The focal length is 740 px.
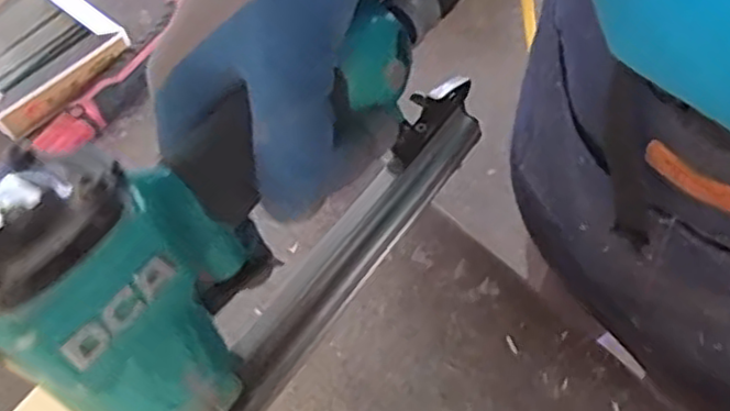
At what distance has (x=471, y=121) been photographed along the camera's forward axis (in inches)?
15.90

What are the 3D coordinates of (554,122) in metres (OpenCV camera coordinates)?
(0.148, -0.064, 0.548)

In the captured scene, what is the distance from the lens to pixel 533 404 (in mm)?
480

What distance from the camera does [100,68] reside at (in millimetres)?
655

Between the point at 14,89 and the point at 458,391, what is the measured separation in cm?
42.4

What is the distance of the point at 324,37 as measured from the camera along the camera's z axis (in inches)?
11.00

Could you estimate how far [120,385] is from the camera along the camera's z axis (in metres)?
0.25

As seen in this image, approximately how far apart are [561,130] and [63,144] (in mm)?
392

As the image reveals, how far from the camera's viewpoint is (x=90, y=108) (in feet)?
2.08

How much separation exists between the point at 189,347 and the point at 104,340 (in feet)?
0.12

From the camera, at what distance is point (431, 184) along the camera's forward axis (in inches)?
15.22

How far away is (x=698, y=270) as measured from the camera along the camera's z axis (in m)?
0.46

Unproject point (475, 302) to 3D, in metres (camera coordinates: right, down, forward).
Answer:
(0.083, 0.071, 0.526)

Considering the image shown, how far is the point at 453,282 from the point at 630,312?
0.574 ft

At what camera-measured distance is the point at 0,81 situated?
2.148 feet

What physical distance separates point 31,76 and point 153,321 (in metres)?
0.47

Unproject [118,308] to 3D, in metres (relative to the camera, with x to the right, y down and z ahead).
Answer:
(-0.071, 0.031, 0.237)

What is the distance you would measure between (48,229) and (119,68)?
1.511ft
